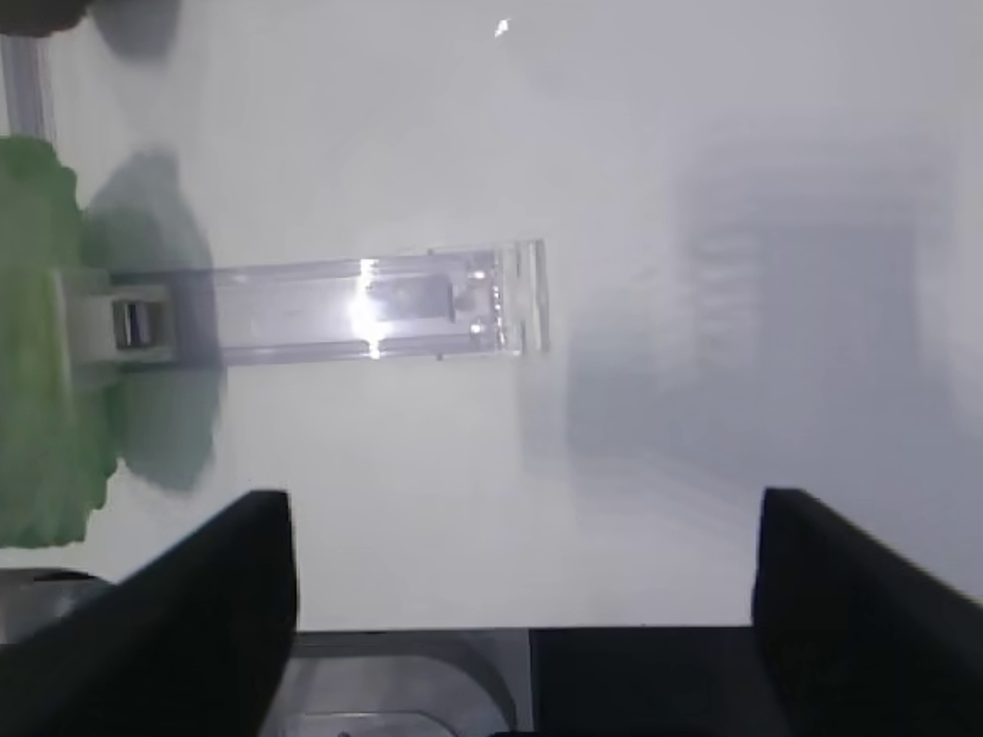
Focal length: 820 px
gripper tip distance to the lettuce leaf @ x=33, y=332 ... 18 cm
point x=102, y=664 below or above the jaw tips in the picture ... below
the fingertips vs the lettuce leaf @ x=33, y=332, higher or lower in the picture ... lower
